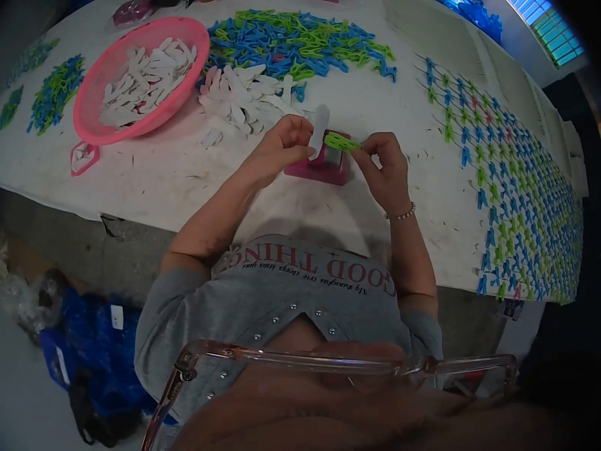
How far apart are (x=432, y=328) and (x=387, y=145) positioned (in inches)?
10.33

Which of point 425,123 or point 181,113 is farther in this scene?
point 425,123

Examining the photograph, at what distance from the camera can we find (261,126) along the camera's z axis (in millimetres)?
418

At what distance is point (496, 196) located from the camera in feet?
1.530

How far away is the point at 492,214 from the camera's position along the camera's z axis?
0.466 metres

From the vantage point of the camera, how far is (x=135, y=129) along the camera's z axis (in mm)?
318

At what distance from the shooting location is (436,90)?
1.534ft

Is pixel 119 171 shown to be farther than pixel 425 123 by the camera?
No

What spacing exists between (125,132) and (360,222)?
48.9cm

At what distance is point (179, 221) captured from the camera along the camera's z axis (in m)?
0.408

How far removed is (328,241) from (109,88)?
0.652 m

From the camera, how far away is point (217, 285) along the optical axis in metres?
0.251

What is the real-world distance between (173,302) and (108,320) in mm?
1182

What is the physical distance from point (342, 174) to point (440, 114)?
0.350m

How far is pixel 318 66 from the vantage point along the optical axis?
0.430m

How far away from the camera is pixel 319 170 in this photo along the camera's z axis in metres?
0.407

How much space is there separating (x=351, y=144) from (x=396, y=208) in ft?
0.360

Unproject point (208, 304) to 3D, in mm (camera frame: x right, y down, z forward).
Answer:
(-97, 85, 223)

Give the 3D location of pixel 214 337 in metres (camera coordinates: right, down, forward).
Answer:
(-0.081, 0.108, 0.193)

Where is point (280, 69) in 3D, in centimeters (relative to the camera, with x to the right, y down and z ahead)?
(-3.4, -33.7, 41.4)
